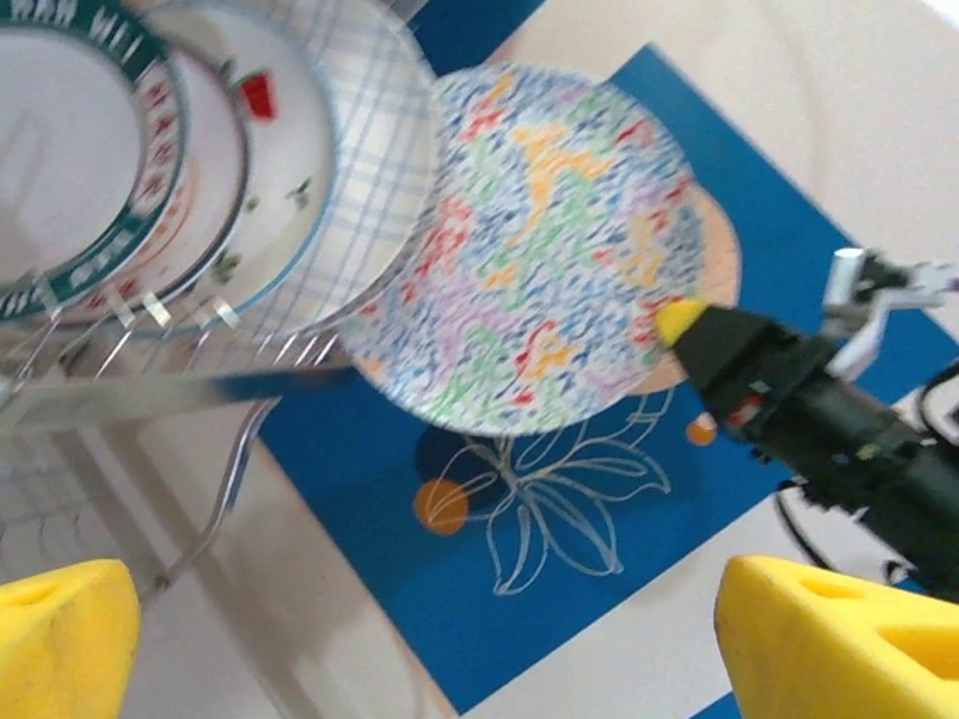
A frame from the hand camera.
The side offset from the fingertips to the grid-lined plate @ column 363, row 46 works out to 1.5 inches to the left.
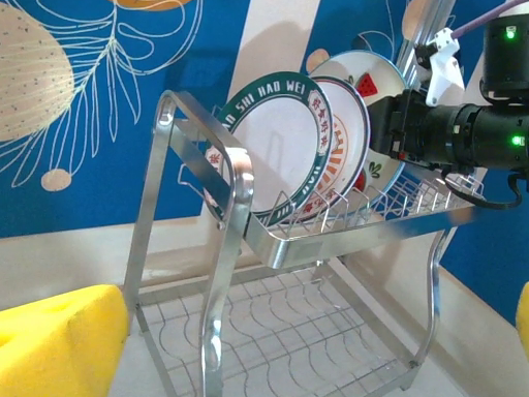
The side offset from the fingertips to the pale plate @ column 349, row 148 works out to 1.3 inches to the right.
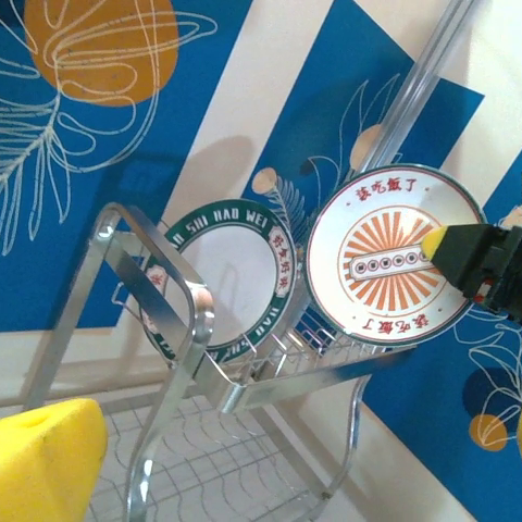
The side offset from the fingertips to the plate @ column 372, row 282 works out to 2.5 inches to the right.
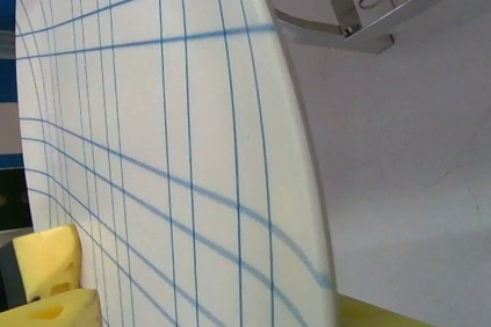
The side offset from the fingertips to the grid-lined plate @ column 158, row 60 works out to 0.4 inches to the left.
